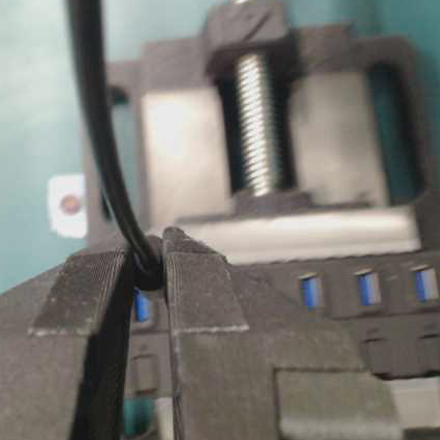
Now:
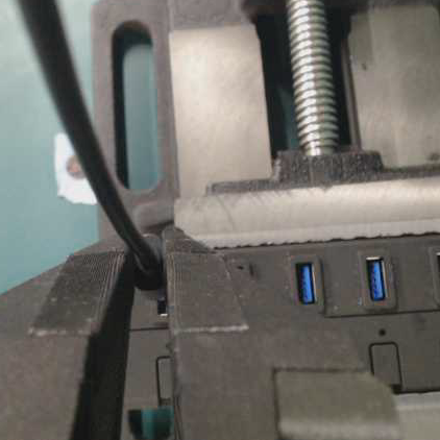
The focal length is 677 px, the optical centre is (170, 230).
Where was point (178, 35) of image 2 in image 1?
[152, 97]
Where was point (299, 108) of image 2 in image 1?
[248, 157]
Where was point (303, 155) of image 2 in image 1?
[253, 194]
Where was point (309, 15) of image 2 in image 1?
[259, 79]
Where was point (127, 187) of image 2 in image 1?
[110, 220]
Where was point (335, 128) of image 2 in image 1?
[279, 172]
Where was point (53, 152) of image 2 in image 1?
[47, 194]
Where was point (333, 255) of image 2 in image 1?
[272, 275]
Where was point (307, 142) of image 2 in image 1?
[255, 184]
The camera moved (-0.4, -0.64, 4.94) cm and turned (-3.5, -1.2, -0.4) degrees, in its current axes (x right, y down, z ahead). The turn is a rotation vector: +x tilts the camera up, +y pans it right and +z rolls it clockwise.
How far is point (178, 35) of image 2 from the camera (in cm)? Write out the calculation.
Match in image 1: (152, 97)
Lens distortion: small
Without the rotation = (152, 97) rotated by (3.5, 1.2, 0.4) degrees = (167, 53)
Shift in y = 53 - 35 = 18 px
Pixels from centre = 53 - 230 = -177 px
Depth = (focal length * move down - pixels from centre * move ahead) / shift = (677 * (-0.64) - (-177) * 4.94) / 18 = (-433.28 - (-874.38)) / 18 = 441.1 / 18 = 24.5 cm
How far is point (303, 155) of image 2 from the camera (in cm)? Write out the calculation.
Match in image 1: (253, 194)
Lens distortion: small
Without the rotation = (253, 194) rotated by (3.5, 1.2, 0.4) degrees = (268, 153)
Shift in x = 268 - 303 = -35 px
Pixels from centre = 268 - 170 = 98 px
Depth = (focal length * move right - pixels from centre * move ahead) / shift = (677 * (-0.4) - 98 * 4.94) / (-35) = (-270.8 - 484.12) / (-35) = -754.92 / (-35) = 21.6 cm
